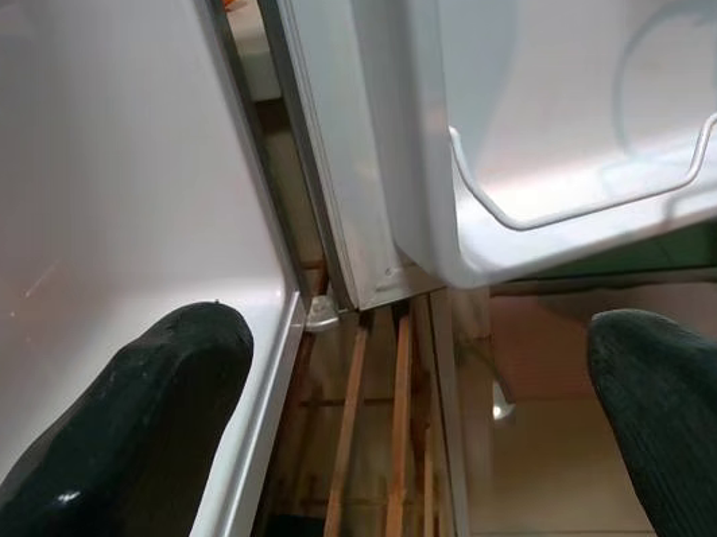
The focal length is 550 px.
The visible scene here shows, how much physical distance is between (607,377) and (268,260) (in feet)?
0.836

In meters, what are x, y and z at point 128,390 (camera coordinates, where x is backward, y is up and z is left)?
(-0.066, -0.015, 0.028)

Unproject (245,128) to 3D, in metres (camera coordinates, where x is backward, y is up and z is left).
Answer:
(-0.284, 0.072, 0.057)

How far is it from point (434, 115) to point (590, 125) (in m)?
0.113

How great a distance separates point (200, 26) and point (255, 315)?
0.496ft

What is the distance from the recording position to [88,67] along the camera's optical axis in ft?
0.879

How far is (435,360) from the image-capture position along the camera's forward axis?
558 millimetres

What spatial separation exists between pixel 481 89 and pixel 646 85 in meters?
0.088

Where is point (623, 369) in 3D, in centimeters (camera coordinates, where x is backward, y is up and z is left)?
(-8.7, -1.6, -4.3)

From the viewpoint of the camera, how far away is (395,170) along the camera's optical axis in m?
0.270

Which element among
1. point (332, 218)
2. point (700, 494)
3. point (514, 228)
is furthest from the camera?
point (332, 218)

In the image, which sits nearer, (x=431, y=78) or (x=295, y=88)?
(x=431, y=78)

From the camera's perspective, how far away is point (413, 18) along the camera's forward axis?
0.674 feet

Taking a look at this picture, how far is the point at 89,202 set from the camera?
31.1 cm

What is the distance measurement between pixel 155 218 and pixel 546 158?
8.65 inches

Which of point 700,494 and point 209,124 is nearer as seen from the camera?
point 700,494

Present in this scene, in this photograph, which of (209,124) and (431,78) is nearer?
(431,78)

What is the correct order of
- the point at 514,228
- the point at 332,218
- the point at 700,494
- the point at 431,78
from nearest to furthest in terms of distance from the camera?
the point at 700,494 < the point at 431,78 < the point at 514,228 < the point at 332,218

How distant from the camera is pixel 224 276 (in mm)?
333

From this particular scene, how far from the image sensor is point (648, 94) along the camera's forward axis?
28.4 cm

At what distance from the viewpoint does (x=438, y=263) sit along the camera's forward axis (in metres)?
0.264

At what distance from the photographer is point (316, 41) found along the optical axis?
25.0 centimetres

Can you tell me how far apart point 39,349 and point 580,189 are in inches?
12.31
